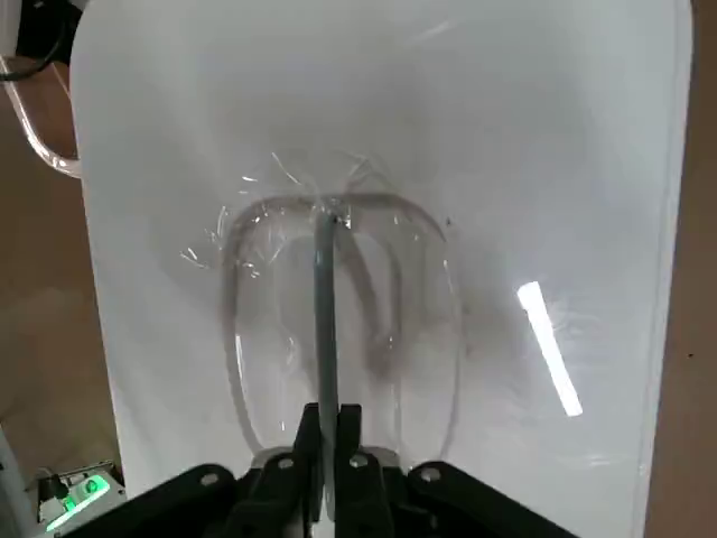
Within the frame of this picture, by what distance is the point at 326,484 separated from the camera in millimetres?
133

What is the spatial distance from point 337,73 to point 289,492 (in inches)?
6.06

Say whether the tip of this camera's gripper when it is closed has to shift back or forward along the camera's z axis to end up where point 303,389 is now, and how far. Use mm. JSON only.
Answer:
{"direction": "forward", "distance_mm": 30}

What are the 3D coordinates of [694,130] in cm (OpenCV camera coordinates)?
(12.5, -5.3, 16.1)

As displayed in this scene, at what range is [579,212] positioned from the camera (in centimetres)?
17.1

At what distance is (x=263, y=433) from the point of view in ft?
0.659

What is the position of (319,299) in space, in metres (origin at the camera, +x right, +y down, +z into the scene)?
(-0.016, 0.012, 0.175)

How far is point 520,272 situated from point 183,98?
0.522ft

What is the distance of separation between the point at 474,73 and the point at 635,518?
0.200 metres

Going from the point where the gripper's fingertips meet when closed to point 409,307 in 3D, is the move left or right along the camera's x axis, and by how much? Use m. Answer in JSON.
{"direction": "right", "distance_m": 0.029}

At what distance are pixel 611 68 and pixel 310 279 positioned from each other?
13.9 centimetres

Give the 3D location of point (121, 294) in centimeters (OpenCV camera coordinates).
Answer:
(-9.5, 0.9, 17.3)

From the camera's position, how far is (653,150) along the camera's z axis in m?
0.165

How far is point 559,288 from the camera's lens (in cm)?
17.7

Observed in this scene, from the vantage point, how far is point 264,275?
0.581 feet

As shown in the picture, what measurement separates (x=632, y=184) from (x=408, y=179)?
8.7 centimetres

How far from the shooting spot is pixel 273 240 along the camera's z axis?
0.179 m

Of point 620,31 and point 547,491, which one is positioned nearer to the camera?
point 620,31

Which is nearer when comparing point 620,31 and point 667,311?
point 620,31

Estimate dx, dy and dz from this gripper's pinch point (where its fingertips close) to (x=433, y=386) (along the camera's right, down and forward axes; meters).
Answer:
(0.040, -0.006, 0.029)

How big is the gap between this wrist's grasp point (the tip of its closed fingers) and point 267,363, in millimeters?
41

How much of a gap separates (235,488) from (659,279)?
18.6 cm

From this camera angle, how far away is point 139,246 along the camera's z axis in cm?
17.4

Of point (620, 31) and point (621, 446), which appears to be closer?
point (620, 31)

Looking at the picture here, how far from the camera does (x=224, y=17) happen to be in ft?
0.562
